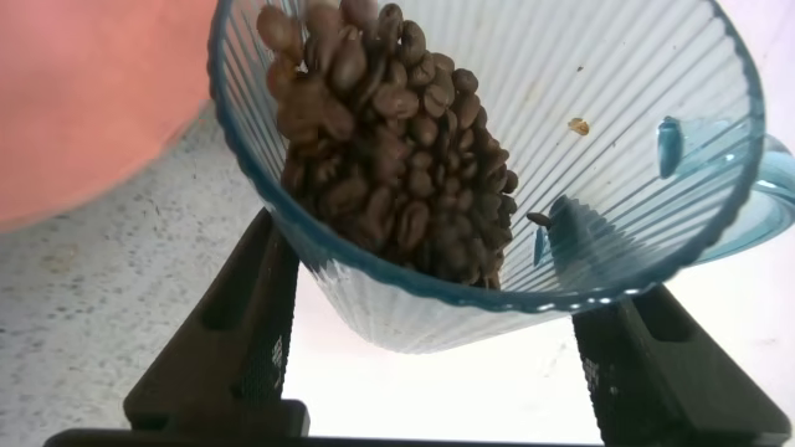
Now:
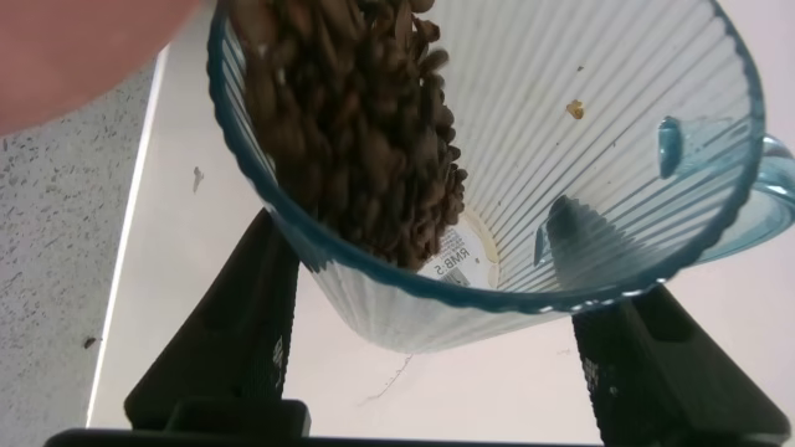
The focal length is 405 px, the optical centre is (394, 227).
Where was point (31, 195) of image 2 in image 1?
[186, 247]
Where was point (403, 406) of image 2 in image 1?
[560, 415]
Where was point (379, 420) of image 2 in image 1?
[536, 430]
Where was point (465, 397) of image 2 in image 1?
hidden
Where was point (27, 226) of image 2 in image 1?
[189, 272]
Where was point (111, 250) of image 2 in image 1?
hidden
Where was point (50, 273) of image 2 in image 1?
hidden
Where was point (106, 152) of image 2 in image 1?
[236, 200]
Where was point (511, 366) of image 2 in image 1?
hidden
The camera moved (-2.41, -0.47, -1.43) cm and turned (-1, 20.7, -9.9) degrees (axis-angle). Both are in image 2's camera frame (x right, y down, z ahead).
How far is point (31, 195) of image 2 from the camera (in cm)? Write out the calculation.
Same point in image 1: (186, 247)
Lens distortion: small
Corrected for the turn = (186, 247) rotated by (1, -20.7, 9.9) degrees = (-53, 182)
Shift in x = -53 - 31 = -84 px
Pixels from centre = -53 - 394 = -447 px
Depth = (focal length * move right - pixels from centre * move ahead) / shift = (405 * (-2.41) - (-447) * (-1.43)) / (-84) = (-976.05 - 639.21) / (-84) = -1615.26 / (-84) = 19.2 cm
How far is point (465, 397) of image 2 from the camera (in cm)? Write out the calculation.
Same point in image 1: hidden, so can't triangulate
Depth ~ 36.6 cm
